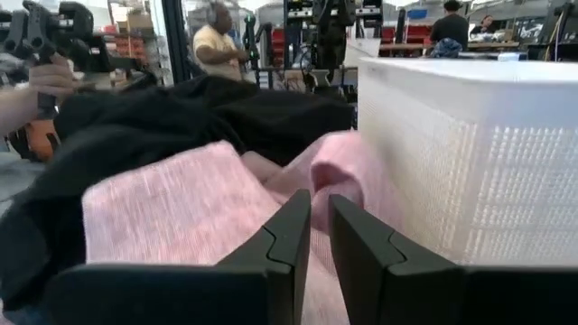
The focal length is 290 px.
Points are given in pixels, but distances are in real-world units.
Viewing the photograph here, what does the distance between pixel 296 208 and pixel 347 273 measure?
0.90 inches

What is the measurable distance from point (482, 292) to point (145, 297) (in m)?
0.040

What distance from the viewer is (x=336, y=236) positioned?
3.61 inches

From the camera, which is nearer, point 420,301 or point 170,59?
point 420,301

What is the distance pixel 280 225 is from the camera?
0.077 metres

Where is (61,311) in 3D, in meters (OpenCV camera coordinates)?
(-0.029, 0.019, 0.037)

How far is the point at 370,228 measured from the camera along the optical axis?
7.4 cm

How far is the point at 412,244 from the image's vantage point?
0.067 meters

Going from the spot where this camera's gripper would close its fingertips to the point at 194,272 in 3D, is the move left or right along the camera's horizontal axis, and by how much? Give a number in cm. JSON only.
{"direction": "left", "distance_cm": 2.2}

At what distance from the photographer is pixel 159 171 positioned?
0.158m

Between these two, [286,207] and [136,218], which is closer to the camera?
[286,207]

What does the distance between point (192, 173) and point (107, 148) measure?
7.0 cm

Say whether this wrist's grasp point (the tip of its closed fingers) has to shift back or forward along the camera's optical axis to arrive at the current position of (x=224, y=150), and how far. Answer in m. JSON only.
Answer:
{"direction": "forward", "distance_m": 0.067}

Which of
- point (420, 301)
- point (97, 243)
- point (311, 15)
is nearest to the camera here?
point (420, 301)

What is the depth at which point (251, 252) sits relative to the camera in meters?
0.063

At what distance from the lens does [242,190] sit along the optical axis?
0.510ft

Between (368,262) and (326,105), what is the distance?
27.2cm

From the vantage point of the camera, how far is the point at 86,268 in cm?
3.5

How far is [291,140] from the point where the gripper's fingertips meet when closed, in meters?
0.206

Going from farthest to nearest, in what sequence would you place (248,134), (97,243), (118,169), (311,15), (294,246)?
(311,15) → (248,134) → (118,169) → (97,243) → (294,246)

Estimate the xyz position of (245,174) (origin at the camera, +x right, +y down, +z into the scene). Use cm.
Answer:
(-2.5, 0.6, 16.7)

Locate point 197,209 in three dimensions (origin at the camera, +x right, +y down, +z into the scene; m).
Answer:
(-0.045, 0.023, 0.146)

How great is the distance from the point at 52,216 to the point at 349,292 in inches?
6.71

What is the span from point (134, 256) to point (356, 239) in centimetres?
10.5

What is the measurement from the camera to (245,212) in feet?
0.475

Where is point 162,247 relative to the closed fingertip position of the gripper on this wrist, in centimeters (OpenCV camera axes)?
(-6.8, 2.0, 2.4)

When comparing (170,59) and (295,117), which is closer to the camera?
(295,117)
